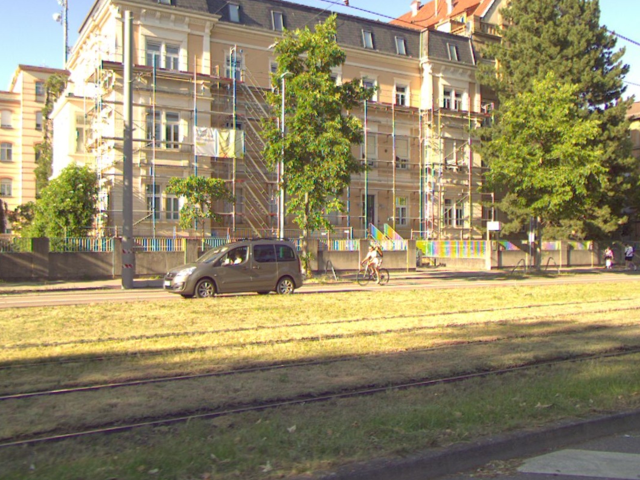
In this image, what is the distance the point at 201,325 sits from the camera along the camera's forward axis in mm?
10808

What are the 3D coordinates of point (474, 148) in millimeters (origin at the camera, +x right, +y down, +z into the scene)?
(11599, -6707, 46413)

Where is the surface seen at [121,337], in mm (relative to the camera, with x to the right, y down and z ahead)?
(-3084, 1459, 8975)

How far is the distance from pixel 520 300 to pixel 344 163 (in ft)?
38.1

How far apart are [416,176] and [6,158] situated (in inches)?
1948

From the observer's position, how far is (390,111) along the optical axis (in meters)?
46.5

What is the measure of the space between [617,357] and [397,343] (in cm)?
284

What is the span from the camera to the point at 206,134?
35912 mm

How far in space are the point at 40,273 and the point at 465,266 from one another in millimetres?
25998

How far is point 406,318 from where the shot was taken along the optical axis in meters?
11.8

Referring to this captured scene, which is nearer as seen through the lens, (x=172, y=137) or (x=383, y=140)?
(x=172, y=137)

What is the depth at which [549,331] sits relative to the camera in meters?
10.7

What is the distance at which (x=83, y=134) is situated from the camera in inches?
1425

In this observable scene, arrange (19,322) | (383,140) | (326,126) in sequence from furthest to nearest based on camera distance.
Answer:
(383,140) > (326,126) > (19,322)

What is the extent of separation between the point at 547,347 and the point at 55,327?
8131mm

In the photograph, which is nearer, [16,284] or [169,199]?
[16,284]

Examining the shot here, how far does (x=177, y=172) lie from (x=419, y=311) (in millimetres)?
26023

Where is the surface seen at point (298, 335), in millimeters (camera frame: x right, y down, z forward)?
(-355, 1467, 9540)

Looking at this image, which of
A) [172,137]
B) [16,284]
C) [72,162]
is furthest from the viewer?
[172,137]

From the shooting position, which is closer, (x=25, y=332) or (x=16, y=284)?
(x=25, y=332)

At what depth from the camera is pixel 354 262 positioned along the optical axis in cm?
3348

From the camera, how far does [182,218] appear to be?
3067 centimetres

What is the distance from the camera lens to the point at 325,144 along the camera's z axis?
966 inches
